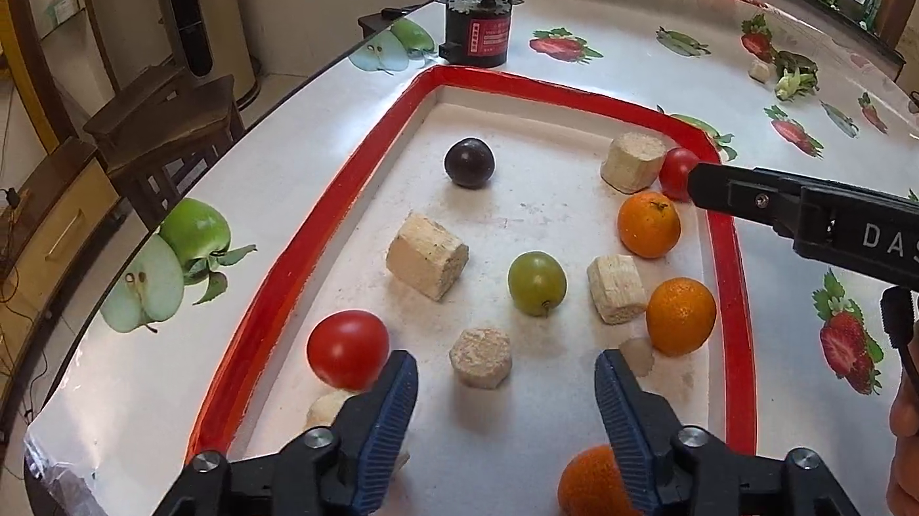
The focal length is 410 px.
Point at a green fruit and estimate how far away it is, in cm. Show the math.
Position in the image: (534, 278)
Endpoints: (527, 252), (547, 314)
Span in pixels = √((547 − 527)² + (314 − 252)²) = 65 px
Actual span ≈ 2.9 cm
Depth = focal length × actual span / span in pixels = 410 × 2.9 / 65 = 18.3 cm
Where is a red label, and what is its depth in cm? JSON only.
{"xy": [490, 35], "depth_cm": 30.8}
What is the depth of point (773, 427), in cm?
15.8
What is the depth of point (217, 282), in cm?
17.3
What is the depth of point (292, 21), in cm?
144.8
